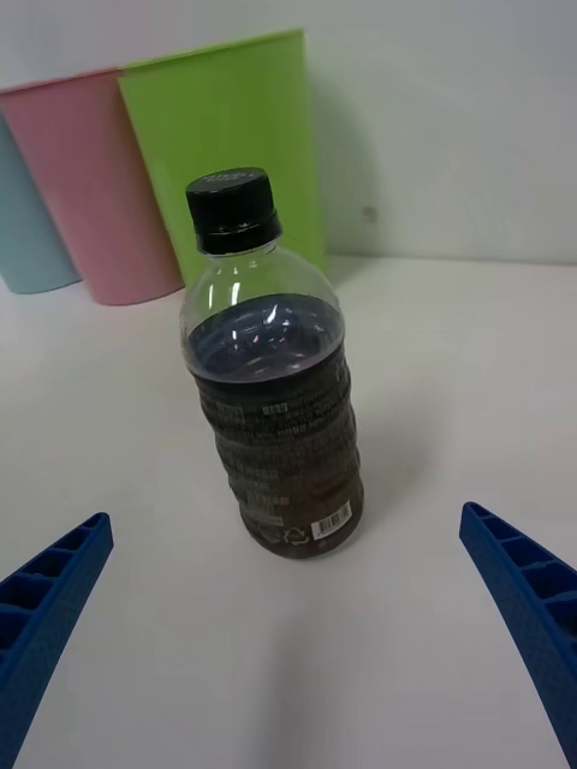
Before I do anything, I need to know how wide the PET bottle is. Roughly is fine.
6 centimeters
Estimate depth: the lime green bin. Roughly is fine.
37 centimeters
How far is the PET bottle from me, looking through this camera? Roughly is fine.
18 centimeters
